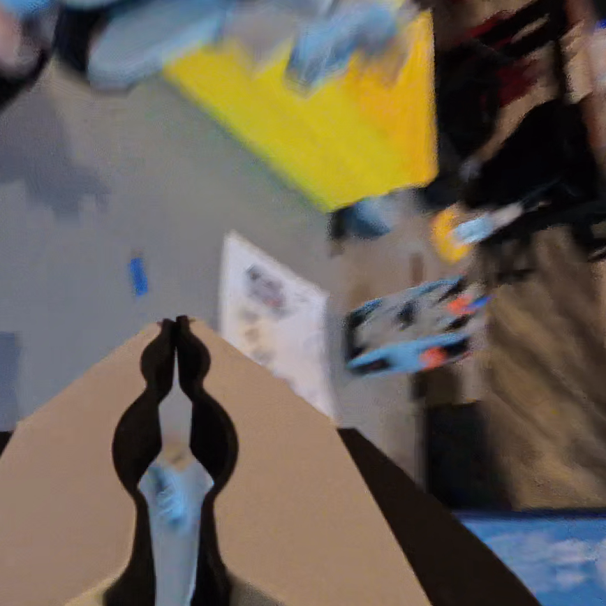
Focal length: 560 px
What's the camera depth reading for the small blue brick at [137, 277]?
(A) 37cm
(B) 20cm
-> (A)
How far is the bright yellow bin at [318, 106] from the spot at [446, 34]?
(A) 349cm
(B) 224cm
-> (A)
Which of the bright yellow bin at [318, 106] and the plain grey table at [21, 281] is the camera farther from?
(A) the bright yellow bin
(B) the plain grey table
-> (A)
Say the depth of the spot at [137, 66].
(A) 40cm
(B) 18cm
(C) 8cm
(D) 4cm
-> (B)
